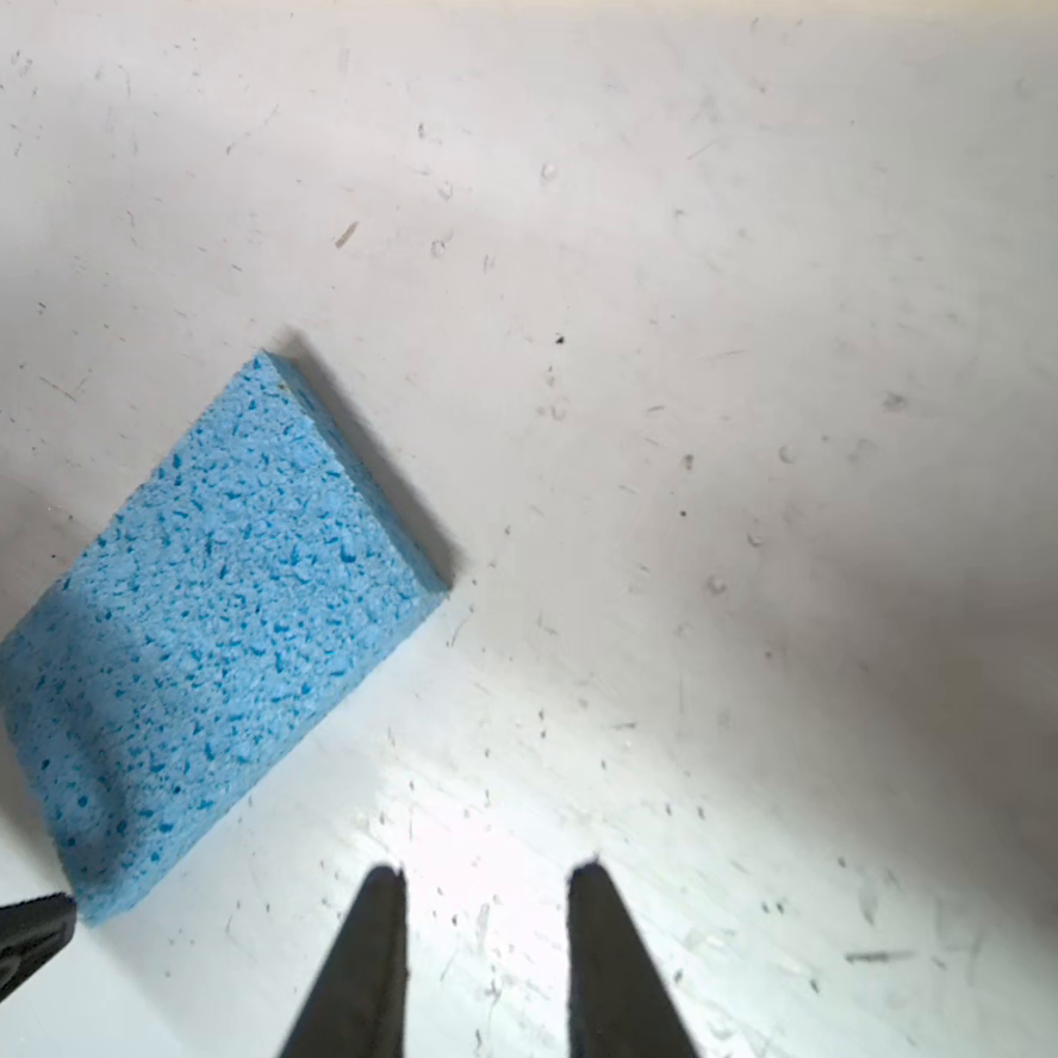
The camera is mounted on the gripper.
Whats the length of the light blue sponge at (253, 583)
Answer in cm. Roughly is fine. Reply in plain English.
The object referred to as the light blue sponge at (253, 583) is roughly 12cm long.
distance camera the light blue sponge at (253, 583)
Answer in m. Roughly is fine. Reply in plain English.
Along the camera's viewing axis, the light blue sponge at (253, 583) is 0.19m out.
